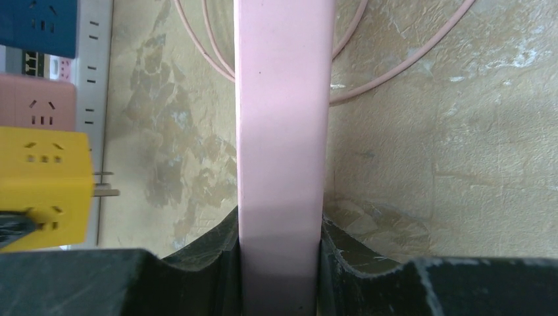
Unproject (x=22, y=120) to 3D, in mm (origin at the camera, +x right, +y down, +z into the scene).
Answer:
(-229, -36, 247)

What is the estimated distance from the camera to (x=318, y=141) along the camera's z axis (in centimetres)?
8.0

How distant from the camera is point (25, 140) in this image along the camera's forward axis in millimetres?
175

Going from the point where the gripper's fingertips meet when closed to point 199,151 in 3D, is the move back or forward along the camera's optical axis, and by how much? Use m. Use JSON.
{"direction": "forward", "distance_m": 0.062}

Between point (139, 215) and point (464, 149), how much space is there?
10.57 inches

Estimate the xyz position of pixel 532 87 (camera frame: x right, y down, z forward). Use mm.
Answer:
(87, -26, 98)

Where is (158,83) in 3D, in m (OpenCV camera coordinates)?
(-0.105, -0.066, 0.239)

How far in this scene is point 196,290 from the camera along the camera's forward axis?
0.058m

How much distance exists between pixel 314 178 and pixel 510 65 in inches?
3.34

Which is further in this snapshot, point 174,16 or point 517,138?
point 174,16

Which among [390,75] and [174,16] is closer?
[390,75]

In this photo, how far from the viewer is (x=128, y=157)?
27.7cm

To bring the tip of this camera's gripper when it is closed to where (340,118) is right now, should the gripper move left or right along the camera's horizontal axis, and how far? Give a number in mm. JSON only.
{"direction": "right", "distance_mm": 30}

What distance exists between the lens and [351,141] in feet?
0.457

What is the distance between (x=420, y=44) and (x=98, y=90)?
0.300m

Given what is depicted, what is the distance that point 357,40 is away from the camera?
135mm

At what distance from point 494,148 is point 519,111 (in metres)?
0.015

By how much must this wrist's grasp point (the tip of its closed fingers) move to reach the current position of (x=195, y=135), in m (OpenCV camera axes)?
(-0.064, -0.046, 0.064)

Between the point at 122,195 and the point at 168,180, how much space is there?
8.9 centimetres

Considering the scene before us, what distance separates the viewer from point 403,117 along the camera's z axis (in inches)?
4.90

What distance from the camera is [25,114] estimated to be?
0.813 ft

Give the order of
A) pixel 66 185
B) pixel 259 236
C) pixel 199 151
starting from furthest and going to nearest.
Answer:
1. pixel 199 151
2. pixel 66 185
3. pixel 259 236

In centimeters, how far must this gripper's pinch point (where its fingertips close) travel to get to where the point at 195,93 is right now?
11.7

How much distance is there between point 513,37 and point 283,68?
0.293ft

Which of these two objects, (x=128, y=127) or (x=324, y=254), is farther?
(x=128, y=127)

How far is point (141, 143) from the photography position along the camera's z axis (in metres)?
0.261

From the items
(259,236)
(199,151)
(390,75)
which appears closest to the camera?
(259,236)
